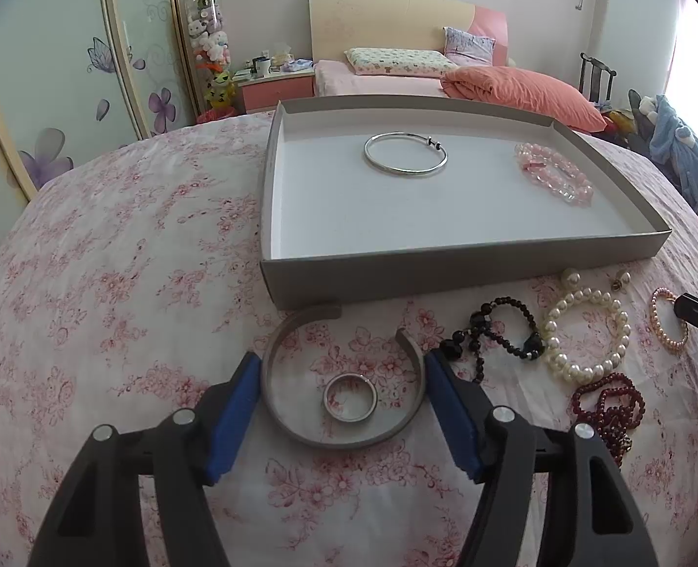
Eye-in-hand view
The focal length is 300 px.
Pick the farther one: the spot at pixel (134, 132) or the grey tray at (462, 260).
The spot at pixel (134, 132).
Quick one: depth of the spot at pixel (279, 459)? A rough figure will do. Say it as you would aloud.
Ninety-nine millimetres.
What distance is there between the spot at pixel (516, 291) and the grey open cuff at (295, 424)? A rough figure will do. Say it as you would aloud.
One hundred thirty millimetres.
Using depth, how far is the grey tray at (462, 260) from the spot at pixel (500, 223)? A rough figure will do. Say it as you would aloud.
Eighty-one millimetres.
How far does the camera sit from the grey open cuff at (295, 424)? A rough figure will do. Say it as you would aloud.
One hundred nine millimetres.
